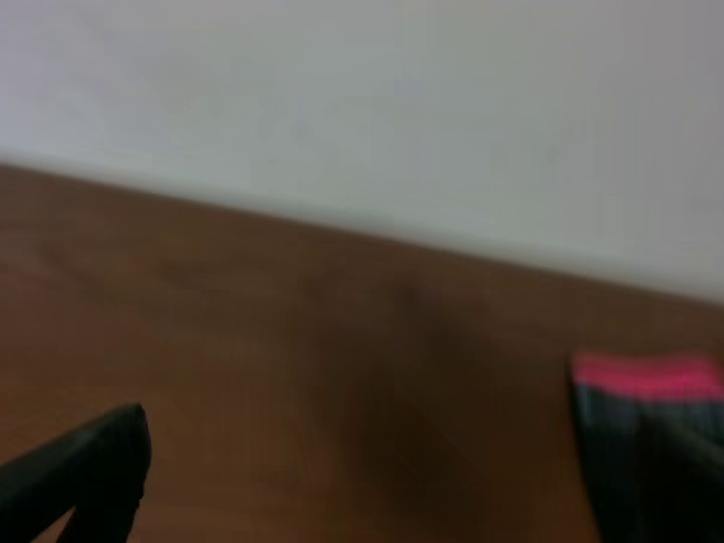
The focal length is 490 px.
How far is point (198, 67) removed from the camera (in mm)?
402

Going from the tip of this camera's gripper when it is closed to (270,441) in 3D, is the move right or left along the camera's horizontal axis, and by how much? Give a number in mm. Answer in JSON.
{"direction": "left", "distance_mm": 72}

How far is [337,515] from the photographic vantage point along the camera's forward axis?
340mm

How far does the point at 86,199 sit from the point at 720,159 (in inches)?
23.60

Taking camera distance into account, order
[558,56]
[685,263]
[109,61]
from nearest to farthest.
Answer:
[558,56], [109,61], [685,263]

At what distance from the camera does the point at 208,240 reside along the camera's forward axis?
18.78 inches

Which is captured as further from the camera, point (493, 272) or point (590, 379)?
point (493, 272)

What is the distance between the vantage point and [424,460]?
374 millimetres

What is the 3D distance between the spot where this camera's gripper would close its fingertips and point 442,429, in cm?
31.7

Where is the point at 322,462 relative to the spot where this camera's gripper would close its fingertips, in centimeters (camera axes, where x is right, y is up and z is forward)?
(-3.4, -10.6, 26.7)

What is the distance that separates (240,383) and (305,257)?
0.14 meters

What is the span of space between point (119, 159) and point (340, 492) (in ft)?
1.22

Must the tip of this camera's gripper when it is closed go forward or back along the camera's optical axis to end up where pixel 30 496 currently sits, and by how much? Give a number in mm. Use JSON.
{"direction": "back", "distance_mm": 27}

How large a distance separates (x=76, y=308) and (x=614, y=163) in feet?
1.60

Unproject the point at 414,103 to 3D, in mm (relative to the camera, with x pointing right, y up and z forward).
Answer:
(45, 144, 415)

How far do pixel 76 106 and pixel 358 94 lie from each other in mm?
254

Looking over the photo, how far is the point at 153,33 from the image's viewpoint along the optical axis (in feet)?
1.26

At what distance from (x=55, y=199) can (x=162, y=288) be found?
0.495 ft

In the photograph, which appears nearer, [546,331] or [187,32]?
[187,32]

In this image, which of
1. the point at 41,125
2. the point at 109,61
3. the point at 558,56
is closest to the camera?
the point at 558,56

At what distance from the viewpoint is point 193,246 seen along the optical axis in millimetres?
469

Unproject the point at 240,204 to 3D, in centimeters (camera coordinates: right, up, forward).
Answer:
(-12.4, 6.9, 51.2)

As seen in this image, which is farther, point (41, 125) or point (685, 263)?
point (685, 263)

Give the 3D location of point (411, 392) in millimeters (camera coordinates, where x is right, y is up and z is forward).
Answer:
(42, -101, 408)

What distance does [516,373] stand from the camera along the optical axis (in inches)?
17.12

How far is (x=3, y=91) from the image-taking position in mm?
443

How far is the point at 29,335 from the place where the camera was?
1.279ft
